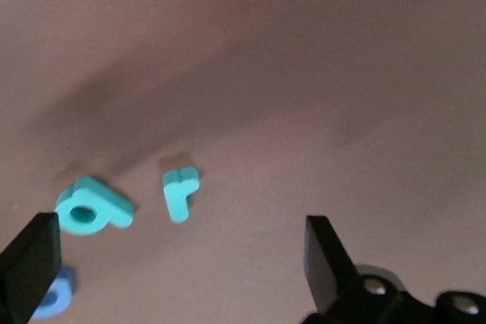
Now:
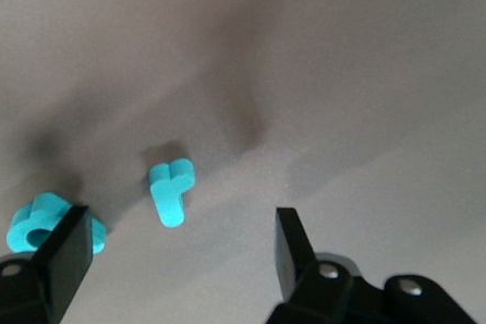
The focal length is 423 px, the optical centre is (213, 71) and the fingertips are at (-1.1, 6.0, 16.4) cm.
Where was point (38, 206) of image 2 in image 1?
[79, 187]
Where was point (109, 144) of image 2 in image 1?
[136, 133]
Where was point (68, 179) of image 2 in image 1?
[103, 165]
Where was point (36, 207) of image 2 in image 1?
[77, 188]
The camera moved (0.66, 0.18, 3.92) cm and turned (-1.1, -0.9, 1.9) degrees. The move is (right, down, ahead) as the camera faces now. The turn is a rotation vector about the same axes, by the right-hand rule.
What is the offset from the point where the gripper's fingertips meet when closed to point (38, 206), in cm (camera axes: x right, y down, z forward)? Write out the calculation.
Same point in image 1: (79, 187)
Lens distortion: small
Corrected for the turn = (79, 187) rotated by (1.1, 0.9, -1.9) degrees = (91, 182)
Parallax in x = 91 - 38 = 53 px
Pixels from centre = 91 - 213 = -122 px
Depth = (focal length × move right - pixels from centre × move ahead) / parallax = (423 × 0.66 - (-122) × 3.92) / 53 = (279.18 - (-478.24)) / 53 = 757.42 / 53 = 14.3 cm
Right of the camera = (x - centre x) × depth / focal length = (38 - 213) × 14.3 / 423 = -5.9 cm
Down from the camera = (y - centre y) × depth / focal length = (206 - 71) × 14.3 / 423 = 4.6 cm
Offset = (right, down, depth) - fingertips = (-5.9, 4.6, 14.3) - (-1.1, 6.0, 16.4) = (-4.8, -1.4, -2.1) cm
Would closing now pinch that exact spot? maybe
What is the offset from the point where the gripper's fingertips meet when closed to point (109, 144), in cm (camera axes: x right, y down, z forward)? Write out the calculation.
Same point in image 1: (136, 133)
Lens distortion: small
Corrected for the turn = (136, 133) rotated by (1.1, 0.9, -1.9) degrees = (145, 127)
Parallax in x = 145 - 109 = 36 px
Pixels from centre = 145 - 213 = -68 px
Depth = (focal length × move right - pixels from centre × move ahead) / parallax = (423 × 0.66 - (-68) × 3.92) / 36 = (279.18 - (-266.56)) / 36 = 545.74 / 36 = 15.2 cm
Right of the camera = (x - centre x) × depth / focal length = (109 - 213) × 15.2 / 423 = -3.7 cm
Down from the camera = (y - centre y) × depth / focal length = (144 - 71) × 15.2 / 423 = 2.6 cm
Offset = (right, down, depth) - fingertips = (-3.7, 2.6, 15.2) - (-1.1, 6.0, 16.4) = (-2.6, -3.4, -1.2) cm
Would closing now pinch that exact spot? no
